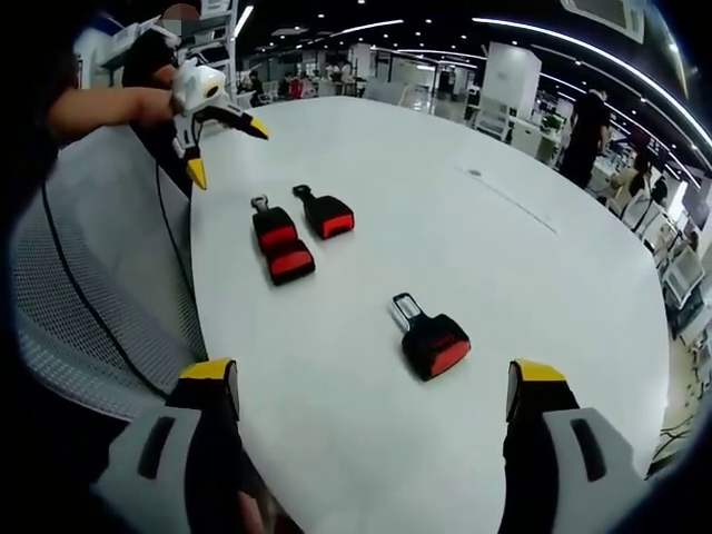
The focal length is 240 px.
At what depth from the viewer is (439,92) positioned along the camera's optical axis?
134.31 inches

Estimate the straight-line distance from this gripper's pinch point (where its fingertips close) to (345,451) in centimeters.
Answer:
9.1

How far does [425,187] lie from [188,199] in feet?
1.692

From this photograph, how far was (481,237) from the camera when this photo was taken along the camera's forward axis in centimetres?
36.5

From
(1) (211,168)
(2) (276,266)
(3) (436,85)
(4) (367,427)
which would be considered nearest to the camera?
(4) (367,427)

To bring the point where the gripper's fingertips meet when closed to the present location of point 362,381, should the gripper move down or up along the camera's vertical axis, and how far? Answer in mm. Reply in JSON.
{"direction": "down", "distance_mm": 40}

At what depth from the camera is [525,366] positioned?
83 mm

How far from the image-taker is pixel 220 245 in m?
0.309

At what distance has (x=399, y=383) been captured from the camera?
194 mm

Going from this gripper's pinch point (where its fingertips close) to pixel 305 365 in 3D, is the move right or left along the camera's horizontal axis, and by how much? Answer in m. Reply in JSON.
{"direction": "left", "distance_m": 0.057}

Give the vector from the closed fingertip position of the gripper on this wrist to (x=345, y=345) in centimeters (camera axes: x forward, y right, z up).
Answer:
(9.3, -2.1, -1.4)

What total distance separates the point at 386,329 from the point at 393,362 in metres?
0.036

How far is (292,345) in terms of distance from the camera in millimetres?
213

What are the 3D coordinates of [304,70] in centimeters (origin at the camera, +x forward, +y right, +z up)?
(347.9, -120.2, 399.2)

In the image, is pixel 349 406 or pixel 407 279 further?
pixel 407 279

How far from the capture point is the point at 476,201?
460 millimetres

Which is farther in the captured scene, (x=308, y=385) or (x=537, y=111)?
(x=537, y=111)

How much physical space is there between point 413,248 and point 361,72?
4.641m

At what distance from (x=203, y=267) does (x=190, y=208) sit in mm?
204

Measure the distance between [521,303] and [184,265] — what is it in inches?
19.18

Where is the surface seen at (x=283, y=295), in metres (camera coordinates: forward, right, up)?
(0.255, -0.090, -0.033)

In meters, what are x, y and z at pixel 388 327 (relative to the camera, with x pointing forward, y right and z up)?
(0.236, 0.026, -0.063)

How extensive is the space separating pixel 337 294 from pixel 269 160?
1.487 ft

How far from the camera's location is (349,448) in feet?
0.487

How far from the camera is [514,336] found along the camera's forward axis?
0.230m

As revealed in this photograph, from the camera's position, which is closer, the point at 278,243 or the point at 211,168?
the point at 278,243

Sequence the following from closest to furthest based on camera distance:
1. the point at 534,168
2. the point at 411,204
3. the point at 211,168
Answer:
the point at 411,204, the point at 211,168, the point at 534,168
